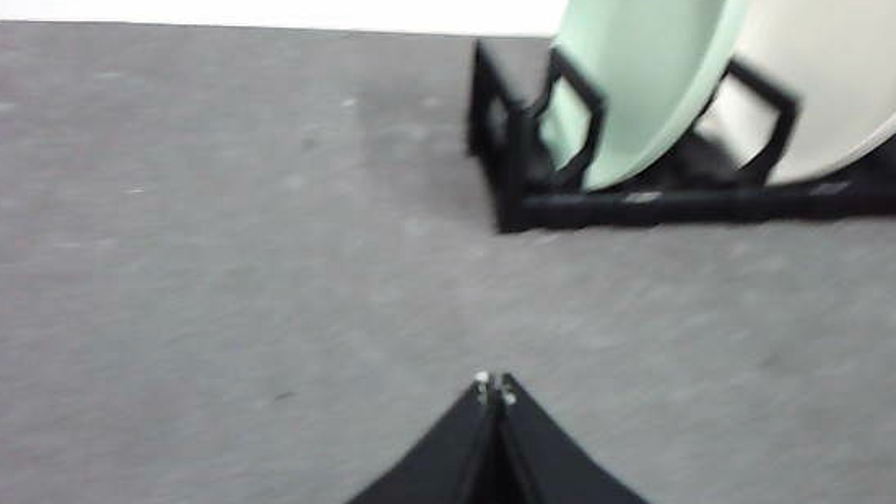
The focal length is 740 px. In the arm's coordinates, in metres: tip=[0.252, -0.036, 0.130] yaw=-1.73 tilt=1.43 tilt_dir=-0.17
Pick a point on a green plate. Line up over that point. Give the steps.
Green plate: at (657, 0)
Spot straight below the gripper: below the image
Error right in the image: about 0.099 m
Error up in the image: about 0.370 m
Image right, in the arm's axes = (cos(yaw), sin(yaw)) = (cos(-1.73), sin(-1.73)) = (-0.159, -0.987)
Image up, in the arm's axes = (-sin(yaw), cos(yaw)) = (0.987, -0.159)
Move = error right * image right + error up * image up = 0.099 * (-0.159, -0.987) + 0.370 * (0.987, -0.159) = (0.349, -0.157) m
Target = tip + move = (0.252, -0.036) + (0.349, -0.157) = (0.601, -0.193) m
Distance to move = sqrt(0.349^2 + (-0.157)^2) = 0.383 m
Lined up already (within 0.02 m)? 0.383 >= 0.02, so no
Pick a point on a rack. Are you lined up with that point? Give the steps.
Rack: at (695, 184)
Spot straight below the gripper: below the image
Error right in the image: about 0.135 m
Error up in the image: about 0.325 m
Image right, in the arm's axes = (cos(yaw), sin(yaw)) = (cos(-1.73), sin(-1.73)) = (-0.159, -0.987)
Image up, in the arm's axes = (-sin(yaw), cos(yaw)) = (0.987, -0.159)
Move = error right * image right + error up * image up = 0.135 * (-0.159, -0.987) + 0.325 * (0.987, -0.159) = (0.299, -0.185) m
Target = tip + move = (0.252, -0.036) + (0.299, -0.185) = (0.551, -0.221) m
Distance to move = sqrt(0.299^2 + (-0.185)^2) = 0.352 m
Lined up (within 0.02 m)? 0.352 >= 0.02, so no
